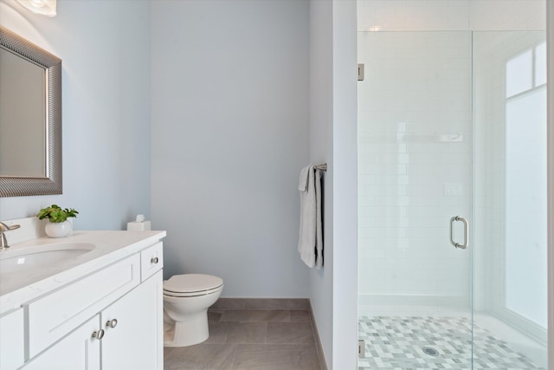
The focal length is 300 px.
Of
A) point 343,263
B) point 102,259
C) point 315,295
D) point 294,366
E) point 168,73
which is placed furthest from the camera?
point 168,73

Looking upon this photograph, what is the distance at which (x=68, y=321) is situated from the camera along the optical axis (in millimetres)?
810

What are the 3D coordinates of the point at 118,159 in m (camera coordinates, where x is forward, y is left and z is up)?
(2.05, 1.10, 0.17)

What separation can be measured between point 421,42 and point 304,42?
958 millimetres

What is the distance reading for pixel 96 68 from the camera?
71.4 inches

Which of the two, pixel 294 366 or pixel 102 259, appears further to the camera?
pixel 294 366

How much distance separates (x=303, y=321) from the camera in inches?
91.7

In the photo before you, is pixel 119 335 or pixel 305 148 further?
pixel 305 148

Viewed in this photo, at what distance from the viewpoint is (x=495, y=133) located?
1.71 meters

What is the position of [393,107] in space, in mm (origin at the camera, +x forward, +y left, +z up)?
(1937, -758, 507)

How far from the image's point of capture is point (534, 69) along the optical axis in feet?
4.79

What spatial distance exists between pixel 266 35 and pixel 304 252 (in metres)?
1.83

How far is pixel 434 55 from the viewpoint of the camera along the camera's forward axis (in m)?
1.94

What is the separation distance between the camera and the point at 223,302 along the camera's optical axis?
2.53 meters

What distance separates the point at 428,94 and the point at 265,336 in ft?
6.50

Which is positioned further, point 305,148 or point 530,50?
point 305,148

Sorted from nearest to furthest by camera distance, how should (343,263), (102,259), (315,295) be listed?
1. (102,259)
2. (343,263)
3. (315,295)

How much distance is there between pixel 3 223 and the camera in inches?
42.2

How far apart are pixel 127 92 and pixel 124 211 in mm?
872

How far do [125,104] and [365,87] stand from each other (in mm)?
1680

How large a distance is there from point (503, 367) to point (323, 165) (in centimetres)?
144

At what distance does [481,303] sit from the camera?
69.8 inches

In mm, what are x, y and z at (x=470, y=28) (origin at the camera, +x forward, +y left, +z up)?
(2209, -1437, 1164)
